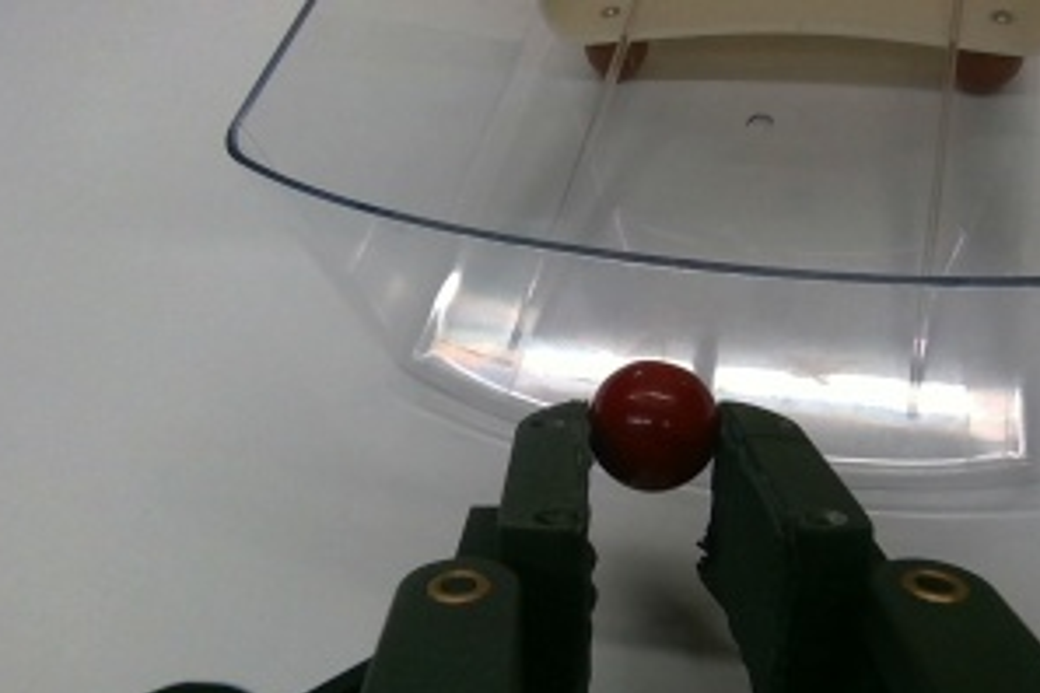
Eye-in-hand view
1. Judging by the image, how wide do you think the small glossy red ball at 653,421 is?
Approximately 1.6 cm.
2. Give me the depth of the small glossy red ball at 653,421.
Approximately 9.4 cm.
